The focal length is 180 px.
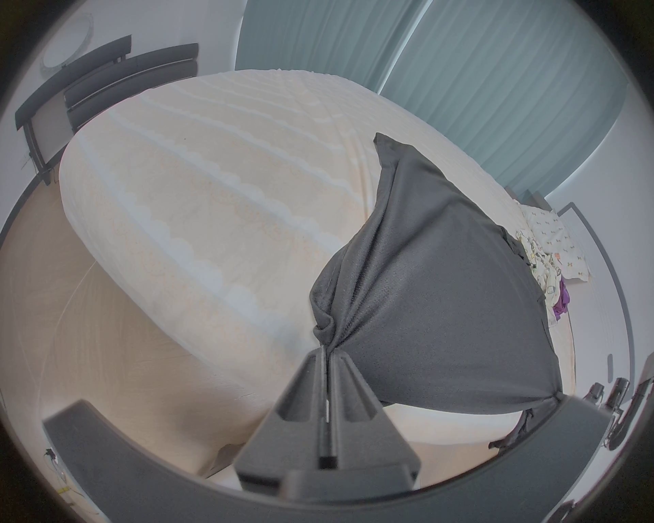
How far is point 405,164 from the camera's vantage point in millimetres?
242

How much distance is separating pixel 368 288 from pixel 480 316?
0.160m

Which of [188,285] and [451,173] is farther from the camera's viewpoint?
[451,173]

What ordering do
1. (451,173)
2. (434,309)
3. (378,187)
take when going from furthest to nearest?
(451,173), (378,187), (434,309)

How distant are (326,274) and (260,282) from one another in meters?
0.047

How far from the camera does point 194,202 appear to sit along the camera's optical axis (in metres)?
0.121

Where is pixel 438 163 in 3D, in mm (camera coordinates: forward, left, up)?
(396, -308, 267)

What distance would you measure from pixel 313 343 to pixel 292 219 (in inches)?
3.84

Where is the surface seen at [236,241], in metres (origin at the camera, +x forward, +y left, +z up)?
(0.119, 0.065, 0.014)

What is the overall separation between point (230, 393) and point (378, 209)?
7.77 inches

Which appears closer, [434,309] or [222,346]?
[222,346]

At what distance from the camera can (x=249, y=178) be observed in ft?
0.496

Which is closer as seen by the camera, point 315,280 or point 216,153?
point 315,280

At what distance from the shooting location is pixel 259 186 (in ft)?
0.493

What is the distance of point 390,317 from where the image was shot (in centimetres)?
12.5

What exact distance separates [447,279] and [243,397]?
8.17 inches

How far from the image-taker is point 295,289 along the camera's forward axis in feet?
0.388

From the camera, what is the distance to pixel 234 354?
3.52 inches

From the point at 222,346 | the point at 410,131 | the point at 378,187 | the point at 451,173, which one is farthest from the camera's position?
the point at 410,131

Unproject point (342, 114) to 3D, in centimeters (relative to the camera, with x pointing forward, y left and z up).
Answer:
(31.5, -3.6, 31.9)

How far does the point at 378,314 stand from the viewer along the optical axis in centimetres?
12.2

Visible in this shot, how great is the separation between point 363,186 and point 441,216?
0.400ft

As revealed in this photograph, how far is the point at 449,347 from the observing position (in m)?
0.133
